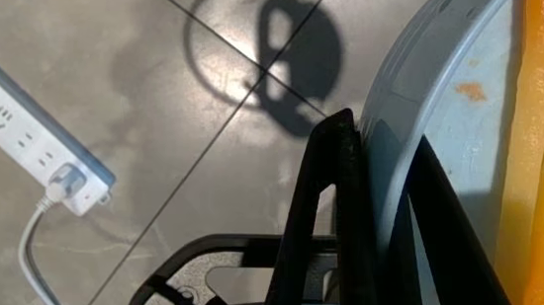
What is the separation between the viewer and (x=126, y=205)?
0.789m

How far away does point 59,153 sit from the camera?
0.740m

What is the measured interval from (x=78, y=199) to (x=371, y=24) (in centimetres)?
38.9

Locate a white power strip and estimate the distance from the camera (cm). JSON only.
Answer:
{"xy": [25, 132], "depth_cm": 73.4}

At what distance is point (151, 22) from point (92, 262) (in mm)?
306

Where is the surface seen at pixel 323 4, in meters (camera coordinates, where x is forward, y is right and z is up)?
(0.723, 0.059, 0.166)

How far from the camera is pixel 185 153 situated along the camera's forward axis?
770 millimetres

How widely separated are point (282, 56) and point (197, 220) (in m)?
0.225

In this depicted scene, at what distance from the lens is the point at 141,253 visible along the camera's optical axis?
2.644 feet

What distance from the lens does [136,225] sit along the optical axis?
795 millimetres

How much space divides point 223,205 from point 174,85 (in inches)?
6.15

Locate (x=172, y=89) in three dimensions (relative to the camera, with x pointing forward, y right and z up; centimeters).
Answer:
(75.0, -11.3, 7.2)

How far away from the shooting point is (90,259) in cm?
80.9

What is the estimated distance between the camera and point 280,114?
755 mm

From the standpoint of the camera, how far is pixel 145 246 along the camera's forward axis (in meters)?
0.803
